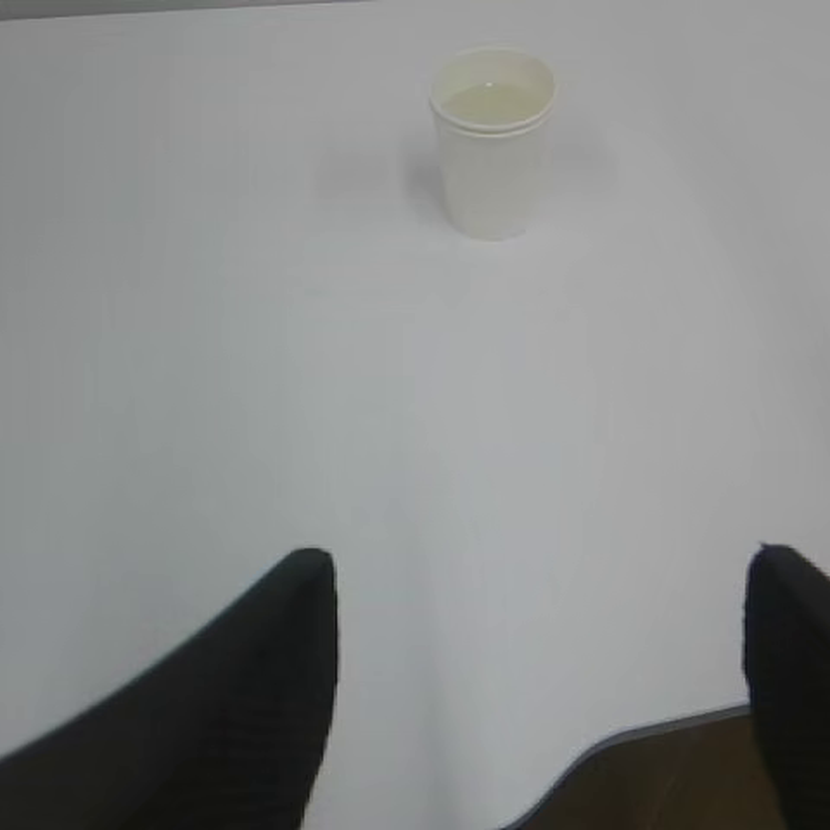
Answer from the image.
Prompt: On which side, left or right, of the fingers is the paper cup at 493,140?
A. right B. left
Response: B

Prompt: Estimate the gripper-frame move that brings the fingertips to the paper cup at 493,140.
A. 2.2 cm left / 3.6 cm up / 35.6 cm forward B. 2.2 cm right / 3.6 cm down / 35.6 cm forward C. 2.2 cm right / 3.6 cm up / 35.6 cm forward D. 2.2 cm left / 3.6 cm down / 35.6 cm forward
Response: A

